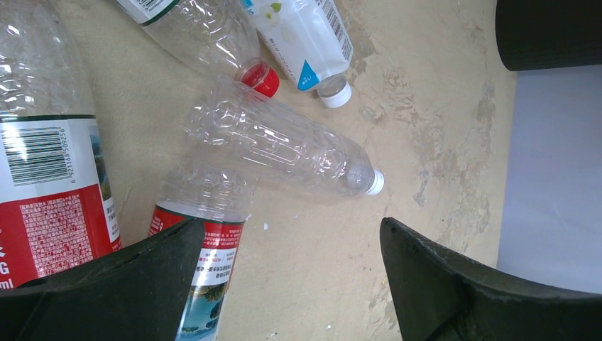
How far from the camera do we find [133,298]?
8.8cm

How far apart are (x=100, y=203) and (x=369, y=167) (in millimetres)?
224

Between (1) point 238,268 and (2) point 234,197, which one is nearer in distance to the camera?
(2) point 234,197

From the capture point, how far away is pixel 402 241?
11.6 centimetres

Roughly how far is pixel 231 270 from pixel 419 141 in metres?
0.341

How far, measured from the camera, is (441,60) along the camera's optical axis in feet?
1.524

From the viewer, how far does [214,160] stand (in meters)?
0.208

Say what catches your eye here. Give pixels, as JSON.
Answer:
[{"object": "clear bottle", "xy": [284, 142]}, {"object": "red-labelled bottle", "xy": [209, 236]}]

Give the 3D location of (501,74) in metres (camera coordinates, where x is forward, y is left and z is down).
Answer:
(0.610, -0.396, -0.201)

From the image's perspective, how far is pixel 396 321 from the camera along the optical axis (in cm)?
45.7

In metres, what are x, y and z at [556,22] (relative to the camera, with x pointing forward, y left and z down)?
(0.517, -0.429, -0.259)

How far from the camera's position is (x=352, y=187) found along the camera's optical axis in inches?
11.44

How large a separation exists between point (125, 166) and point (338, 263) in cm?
25.0

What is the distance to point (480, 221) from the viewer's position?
0.615 m

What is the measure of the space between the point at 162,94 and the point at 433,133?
0.388m

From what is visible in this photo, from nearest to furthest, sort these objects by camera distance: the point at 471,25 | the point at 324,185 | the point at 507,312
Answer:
the point at 507,312, the point at 324,185, the point at 471,25

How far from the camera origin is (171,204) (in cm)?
19.6

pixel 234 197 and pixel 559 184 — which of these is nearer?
pixel 234 197
